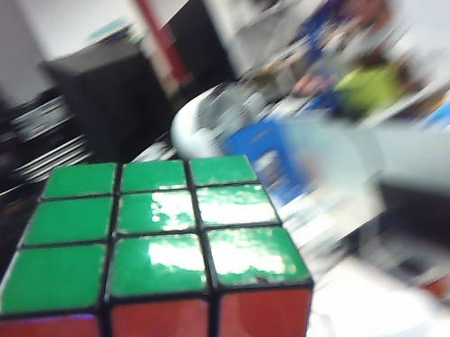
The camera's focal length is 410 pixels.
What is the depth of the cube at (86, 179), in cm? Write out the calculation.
Physical size: about 1.7 cm
Endpoints: (46, 183), (113, 177)
Apparent size = sqrt((113 - 46)^2 + (183 - 177)^2) = 67 px
Depth = focal length * physical size / apparent size = 410 * 1.7 / 67 = 10.4 cm
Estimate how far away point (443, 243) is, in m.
0.588
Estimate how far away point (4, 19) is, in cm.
329.9
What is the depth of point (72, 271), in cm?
8.0
